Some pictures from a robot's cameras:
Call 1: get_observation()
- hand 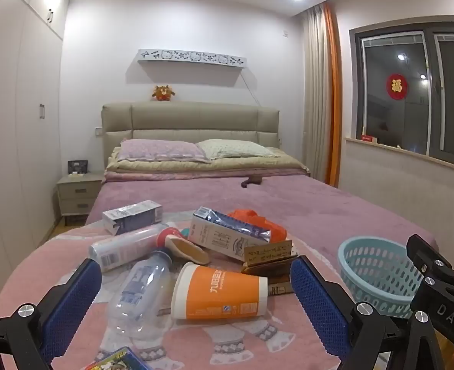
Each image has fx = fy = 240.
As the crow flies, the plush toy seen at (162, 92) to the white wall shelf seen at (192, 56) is 0.49 metres.
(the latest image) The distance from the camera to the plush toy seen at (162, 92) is 2.17 metres.
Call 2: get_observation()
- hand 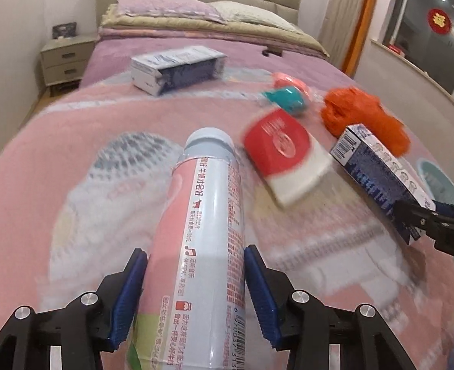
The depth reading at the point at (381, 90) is 1.78 metres.
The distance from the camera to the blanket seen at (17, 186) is 0.14 metres.
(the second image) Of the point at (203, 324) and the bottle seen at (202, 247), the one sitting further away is the bottle seen at (202, 247).
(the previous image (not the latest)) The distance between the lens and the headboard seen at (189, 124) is 2.24 metres.
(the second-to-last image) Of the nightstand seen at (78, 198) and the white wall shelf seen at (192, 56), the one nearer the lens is the nightstand.
